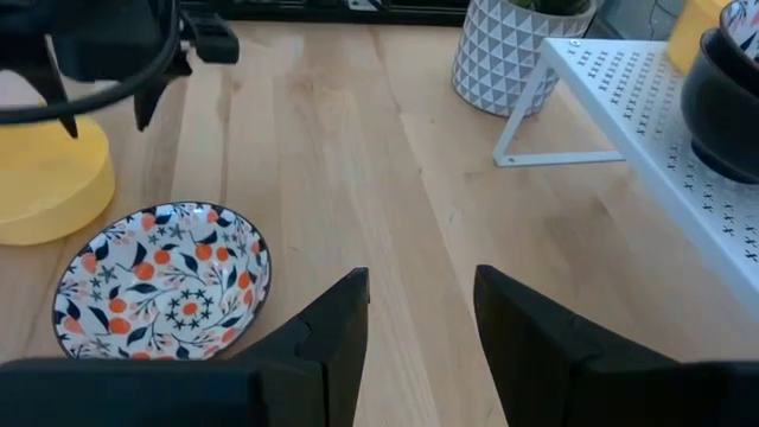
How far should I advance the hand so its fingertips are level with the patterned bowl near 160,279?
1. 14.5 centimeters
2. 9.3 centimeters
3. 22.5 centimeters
1
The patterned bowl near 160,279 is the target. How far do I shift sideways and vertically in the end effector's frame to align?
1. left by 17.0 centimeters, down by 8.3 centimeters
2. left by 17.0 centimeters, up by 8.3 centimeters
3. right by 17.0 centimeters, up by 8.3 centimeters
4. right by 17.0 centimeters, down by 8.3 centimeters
1
